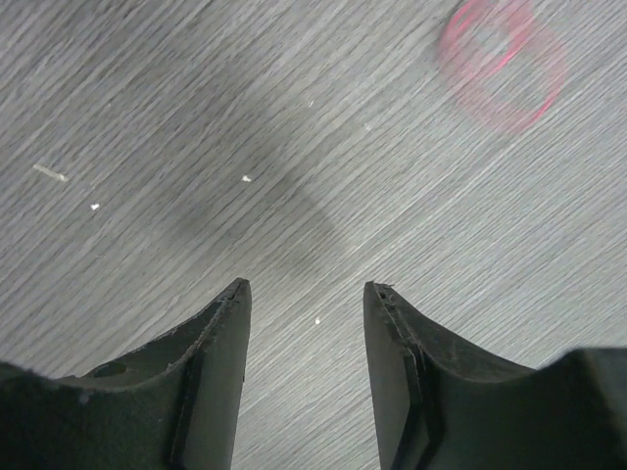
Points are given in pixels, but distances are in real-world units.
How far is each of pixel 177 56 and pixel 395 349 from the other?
115 millimetres

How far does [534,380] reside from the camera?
0.041 metres

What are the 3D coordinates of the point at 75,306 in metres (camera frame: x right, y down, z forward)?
(-0.095, 0.029, 0.171)

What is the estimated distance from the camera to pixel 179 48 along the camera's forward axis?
0.139 m

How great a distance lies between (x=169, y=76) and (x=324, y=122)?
0.182ft

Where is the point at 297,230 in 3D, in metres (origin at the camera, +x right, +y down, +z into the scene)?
(-0.006, -0.002, 0.173)

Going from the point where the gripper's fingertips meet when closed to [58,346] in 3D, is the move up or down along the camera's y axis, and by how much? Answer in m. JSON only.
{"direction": "down", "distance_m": 0.028}

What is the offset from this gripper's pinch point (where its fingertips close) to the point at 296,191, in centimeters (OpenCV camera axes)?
(-0.6, -3.6, 1.6)

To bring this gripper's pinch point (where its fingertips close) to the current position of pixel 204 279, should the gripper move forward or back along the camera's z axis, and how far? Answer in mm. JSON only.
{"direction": "forward", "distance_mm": 26}

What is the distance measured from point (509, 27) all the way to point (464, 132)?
0.040 m

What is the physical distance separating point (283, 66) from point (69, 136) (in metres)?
0.077

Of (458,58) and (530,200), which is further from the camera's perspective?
(530,200)

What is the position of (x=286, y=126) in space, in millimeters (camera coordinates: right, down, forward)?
(-10, -40, 155)

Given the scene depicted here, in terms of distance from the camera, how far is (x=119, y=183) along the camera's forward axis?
154 mm

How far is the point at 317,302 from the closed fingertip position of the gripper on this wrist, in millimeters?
41

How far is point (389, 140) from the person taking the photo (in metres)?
0.163

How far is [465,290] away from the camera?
19.9cm

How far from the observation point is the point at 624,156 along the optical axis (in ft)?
0.599

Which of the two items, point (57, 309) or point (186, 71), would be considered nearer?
point (186, 71)

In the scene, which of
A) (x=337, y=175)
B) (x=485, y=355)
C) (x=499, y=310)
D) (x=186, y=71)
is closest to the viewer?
(x=485, y=355)

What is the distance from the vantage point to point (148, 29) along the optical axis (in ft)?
0.444

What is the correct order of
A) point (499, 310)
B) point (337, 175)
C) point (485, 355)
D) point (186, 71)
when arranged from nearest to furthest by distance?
point (485, 355)
point (186, 71)
point (337, 175)
point (499, 310)

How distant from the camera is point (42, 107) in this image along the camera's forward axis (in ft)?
0.459

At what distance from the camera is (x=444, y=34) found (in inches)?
5.91

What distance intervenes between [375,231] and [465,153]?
1.90 inches

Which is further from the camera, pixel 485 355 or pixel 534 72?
pixel 534 72
